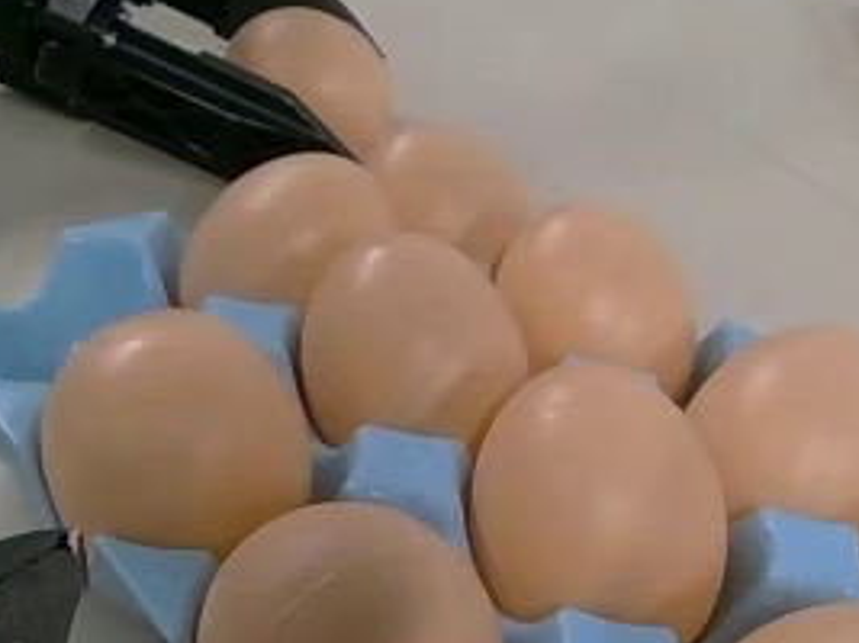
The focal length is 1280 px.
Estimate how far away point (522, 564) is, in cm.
19.5
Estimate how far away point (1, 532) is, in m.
0.229
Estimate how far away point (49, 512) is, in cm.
20.0
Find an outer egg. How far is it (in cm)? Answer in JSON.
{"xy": [172, 429], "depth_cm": 19.0}
